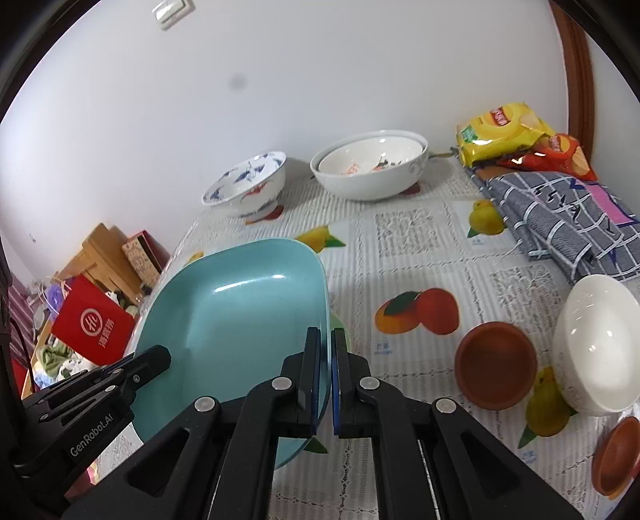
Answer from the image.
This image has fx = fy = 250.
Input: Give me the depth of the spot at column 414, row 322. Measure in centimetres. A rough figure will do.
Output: roughly 22 centimetres
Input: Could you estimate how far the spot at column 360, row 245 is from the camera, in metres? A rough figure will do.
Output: roughly 0.31 metres
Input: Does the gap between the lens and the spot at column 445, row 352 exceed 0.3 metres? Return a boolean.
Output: false
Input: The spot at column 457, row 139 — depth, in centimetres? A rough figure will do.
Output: roughly 35 centimetres
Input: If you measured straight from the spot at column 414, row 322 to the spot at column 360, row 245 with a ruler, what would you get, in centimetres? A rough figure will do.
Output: roughly 13 centimetres
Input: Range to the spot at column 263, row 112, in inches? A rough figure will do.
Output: roughly 16 inches
